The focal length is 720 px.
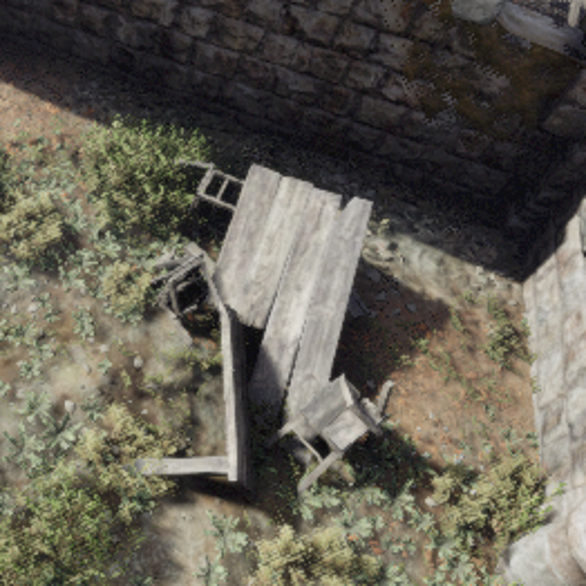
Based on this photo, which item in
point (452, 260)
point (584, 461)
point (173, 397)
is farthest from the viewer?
point (452, 260)

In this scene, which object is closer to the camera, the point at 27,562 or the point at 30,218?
the point at 27,562

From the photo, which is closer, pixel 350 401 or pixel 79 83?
pixel 350 401

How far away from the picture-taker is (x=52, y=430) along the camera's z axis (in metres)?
6.62

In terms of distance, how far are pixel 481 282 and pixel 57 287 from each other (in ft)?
17.9

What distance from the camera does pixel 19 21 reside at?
9255 millimetres

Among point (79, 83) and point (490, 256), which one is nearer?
point (79, 83)

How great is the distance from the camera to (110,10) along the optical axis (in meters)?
8.94

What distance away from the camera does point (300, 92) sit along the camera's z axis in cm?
966

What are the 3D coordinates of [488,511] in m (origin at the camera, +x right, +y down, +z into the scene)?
(1.84, 2.13, 8.03)

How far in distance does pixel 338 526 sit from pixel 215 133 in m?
5.38

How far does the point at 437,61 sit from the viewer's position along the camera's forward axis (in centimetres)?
901

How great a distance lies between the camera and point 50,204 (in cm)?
798

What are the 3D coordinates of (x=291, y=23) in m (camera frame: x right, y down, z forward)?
(-0.04, -3.36, 8.80)

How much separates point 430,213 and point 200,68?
3.71 metres

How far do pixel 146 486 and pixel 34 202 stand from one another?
3452 millimetres

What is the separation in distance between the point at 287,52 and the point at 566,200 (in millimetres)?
3952

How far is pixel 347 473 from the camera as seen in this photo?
25.1 feet

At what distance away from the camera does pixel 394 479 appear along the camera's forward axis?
773 centimetres

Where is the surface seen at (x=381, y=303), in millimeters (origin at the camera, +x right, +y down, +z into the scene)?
(979, 80, 9163)

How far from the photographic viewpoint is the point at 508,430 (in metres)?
8.68

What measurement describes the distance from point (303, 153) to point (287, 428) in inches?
173

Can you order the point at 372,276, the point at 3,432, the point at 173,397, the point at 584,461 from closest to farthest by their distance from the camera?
the point at 3,432 → the point at 173,397 → the point at 584,461 → the point at 372,276
